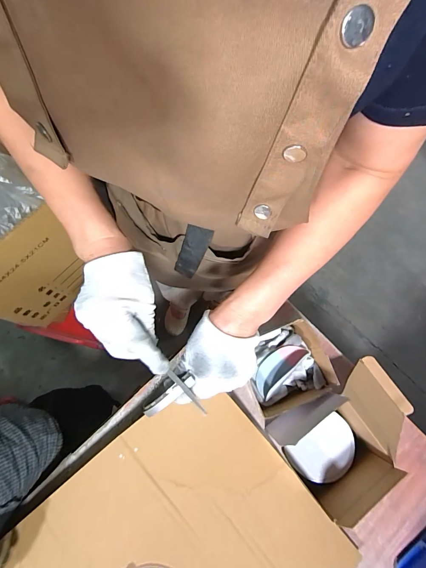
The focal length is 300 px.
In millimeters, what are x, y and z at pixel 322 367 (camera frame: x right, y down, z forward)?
(200, 153, 556)

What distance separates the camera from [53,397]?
901mm

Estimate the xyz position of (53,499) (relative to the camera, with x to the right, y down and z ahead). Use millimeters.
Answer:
(-276, 372, 523)

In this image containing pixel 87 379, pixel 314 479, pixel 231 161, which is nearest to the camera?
pixel 231 161

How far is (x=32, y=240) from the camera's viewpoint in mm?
483

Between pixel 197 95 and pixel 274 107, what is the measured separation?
42 mm

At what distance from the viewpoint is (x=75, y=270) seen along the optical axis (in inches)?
25.84

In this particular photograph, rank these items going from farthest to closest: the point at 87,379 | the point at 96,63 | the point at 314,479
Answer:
the point at 87,379, the point at 314,479, the point at 96,63

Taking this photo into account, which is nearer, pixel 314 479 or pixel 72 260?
pixel 314 479

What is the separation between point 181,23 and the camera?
14.0 cm

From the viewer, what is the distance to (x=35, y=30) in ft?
0.52

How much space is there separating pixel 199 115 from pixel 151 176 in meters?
0.07

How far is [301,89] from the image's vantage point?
6.09 inches

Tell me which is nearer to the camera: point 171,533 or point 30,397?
point 171,533

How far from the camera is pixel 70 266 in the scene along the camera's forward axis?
24.95 inches

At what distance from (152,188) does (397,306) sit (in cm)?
151.1

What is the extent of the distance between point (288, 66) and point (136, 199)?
0.27m

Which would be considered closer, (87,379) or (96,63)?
(96,63)

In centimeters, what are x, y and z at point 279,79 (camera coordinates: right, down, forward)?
(3.4, -10.3, 15.3)

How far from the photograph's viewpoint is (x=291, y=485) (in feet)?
1.84

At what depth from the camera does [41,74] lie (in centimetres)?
17.5

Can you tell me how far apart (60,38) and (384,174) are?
10.71 inches

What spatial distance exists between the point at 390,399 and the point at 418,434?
0.11 m
